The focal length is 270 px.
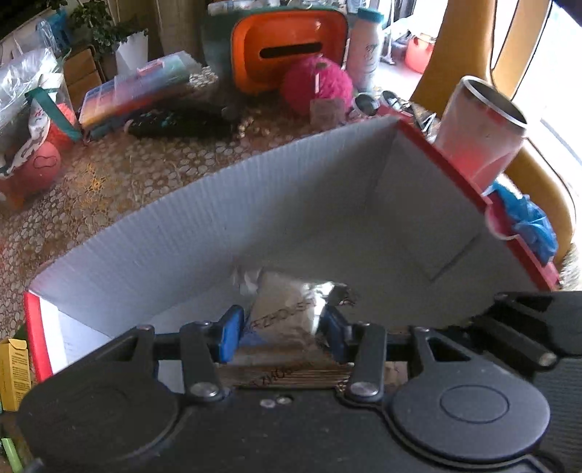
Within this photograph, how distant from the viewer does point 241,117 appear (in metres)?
0.330

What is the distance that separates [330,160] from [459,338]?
13.9cm

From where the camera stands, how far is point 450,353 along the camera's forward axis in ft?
0.244

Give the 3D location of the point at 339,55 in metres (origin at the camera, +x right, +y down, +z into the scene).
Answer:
(0.084, -0.299, 0.336)

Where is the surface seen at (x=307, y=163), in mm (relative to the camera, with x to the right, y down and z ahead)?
(14, -54, 168)

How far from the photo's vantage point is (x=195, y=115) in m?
0.306

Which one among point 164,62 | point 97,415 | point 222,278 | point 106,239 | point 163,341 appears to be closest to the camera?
point 97,415

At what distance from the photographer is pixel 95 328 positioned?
16.4cm

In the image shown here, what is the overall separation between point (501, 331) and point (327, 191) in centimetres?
15.6

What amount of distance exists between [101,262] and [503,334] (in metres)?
0.218

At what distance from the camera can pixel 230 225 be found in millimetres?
175

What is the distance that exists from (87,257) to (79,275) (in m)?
0.016

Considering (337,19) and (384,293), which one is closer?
(384,293)

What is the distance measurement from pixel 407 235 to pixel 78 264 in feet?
0.832

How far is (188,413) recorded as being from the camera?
0.168 ft

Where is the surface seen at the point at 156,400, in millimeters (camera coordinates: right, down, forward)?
(-30, 36, 51)

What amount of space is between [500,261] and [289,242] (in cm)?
17.3

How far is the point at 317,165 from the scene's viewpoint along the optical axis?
175mm

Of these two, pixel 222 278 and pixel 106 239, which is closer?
pixel 106 239

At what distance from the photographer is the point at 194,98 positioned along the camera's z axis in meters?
0.360

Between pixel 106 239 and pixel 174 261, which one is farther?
pixel 174 261

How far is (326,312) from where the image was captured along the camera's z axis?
0.443 feet

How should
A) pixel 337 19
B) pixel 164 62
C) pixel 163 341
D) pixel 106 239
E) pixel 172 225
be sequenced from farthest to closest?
pixel 164 62
pixel 337 19
pixel 172 225
pixel 106 239
pixel 163 341
